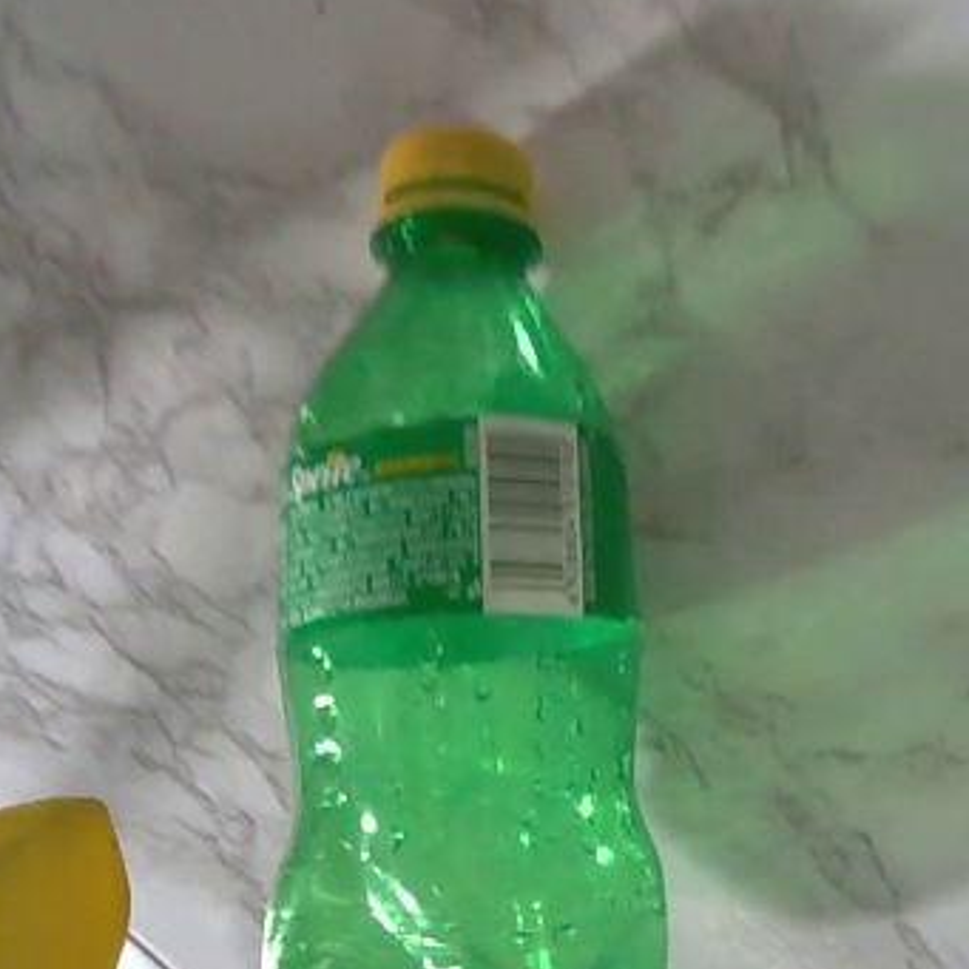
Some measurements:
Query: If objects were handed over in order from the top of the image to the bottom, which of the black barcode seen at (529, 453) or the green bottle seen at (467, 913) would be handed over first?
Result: the black barcode
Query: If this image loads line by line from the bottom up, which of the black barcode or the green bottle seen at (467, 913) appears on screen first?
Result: the green bottle
